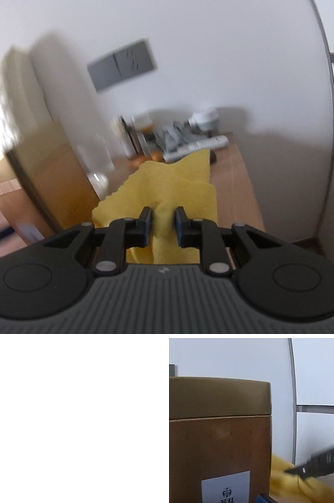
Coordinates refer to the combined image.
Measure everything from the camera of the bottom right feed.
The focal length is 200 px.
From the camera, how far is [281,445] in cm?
86.2

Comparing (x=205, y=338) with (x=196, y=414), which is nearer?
(x=196, y=414)

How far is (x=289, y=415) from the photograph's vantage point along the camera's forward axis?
828 mm

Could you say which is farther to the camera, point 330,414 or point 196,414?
point 330,414

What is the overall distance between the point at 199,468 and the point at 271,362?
862 mm

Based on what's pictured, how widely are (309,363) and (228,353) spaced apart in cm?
35.0

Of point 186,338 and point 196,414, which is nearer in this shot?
point 196,414

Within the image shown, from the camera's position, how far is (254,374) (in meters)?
0.915

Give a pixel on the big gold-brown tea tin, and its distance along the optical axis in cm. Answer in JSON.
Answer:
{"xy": [206, 461], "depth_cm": 11.8}

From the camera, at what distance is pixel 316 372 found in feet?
2.319

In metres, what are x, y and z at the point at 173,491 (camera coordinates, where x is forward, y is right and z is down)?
(0.106, -0.046, 0.042)

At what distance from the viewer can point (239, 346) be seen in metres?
0.873

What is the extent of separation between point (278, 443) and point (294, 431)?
0.106 metres

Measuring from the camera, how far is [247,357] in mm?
895

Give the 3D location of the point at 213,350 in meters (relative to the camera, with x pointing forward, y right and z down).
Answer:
(0.802, -0.148, -0.300)

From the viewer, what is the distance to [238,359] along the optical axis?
86.9 cm

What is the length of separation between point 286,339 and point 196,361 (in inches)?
16.91

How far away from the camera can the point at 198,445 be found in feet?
0.375

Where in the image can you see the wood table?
[281, 495]
